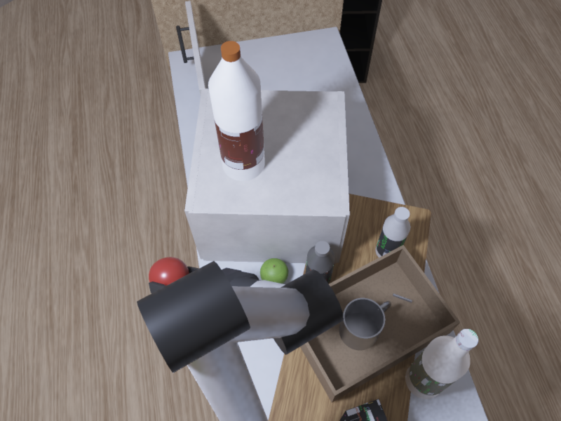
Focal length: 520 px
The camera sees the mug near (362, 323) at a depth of 1.134 m.
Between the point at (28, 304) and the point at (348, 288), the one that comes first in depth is the point at (348, 288).
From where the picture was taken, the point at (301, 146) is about 1.101 m away.
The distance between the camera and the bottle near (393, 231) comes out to 1.101 m.
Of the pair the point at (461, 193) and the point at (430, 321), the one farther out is the point at (461, 193).
